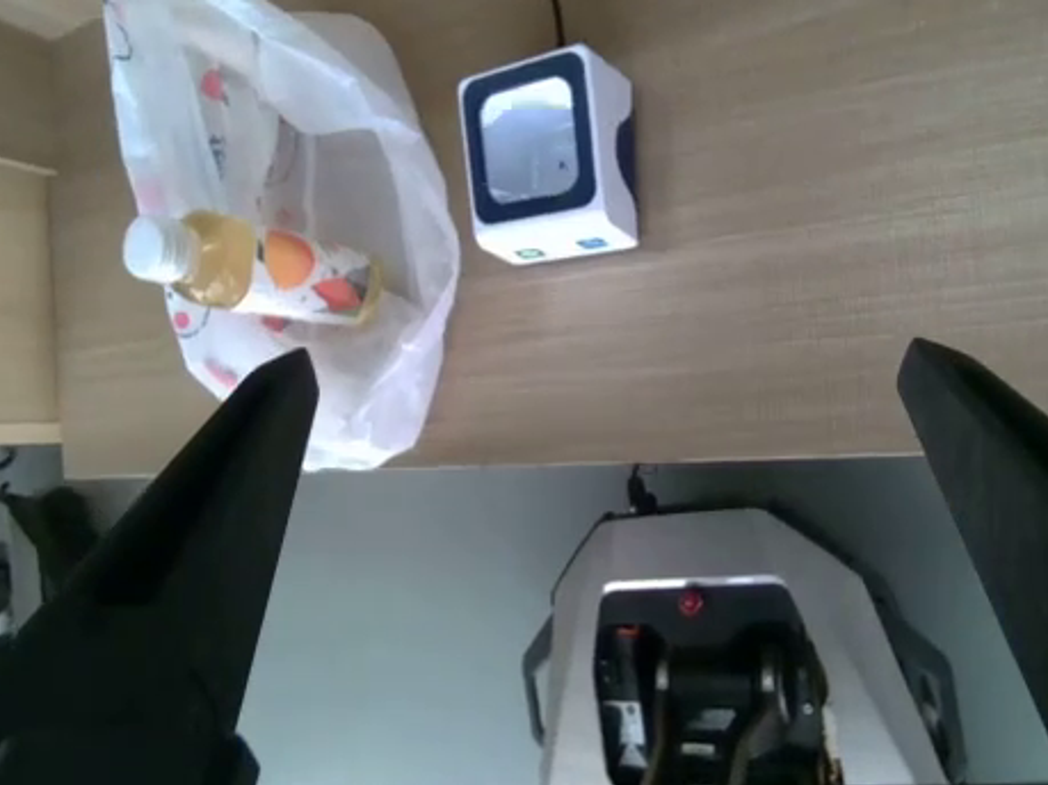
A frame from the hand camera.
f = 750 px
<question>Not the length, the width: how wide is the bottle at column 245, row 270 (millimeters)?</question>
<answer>55 millimeters</answer>
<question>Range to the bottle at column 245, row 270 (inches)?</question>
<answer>18.9 inches</answer>
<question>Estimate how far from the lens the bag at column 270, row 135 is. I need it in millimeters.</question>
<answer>596 millimeters</answer>
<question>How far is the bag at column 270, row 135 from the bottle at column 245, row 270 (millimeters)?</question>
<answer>175 millimeters</answer>
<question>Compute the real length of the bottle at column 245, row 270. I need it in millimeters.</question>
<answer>173 millimeters</answer>
